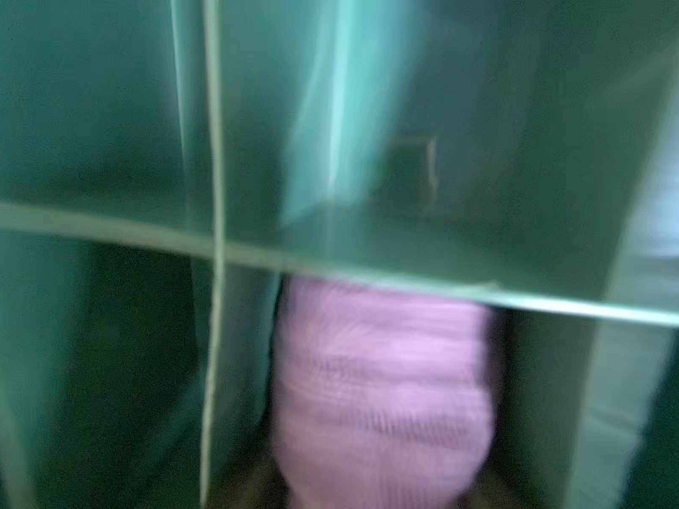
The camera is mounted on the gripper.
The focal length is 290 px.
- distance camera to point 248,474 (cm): 6.6
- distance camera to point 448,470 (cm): 5.9
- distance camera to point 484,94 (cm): 8.8
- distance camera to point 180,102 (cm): 11.3
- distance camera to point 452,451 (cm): 5.9
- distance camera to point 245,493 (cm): 6.2
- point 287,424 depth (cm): 6.5
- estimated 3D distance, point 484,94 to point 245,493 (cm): 12.0
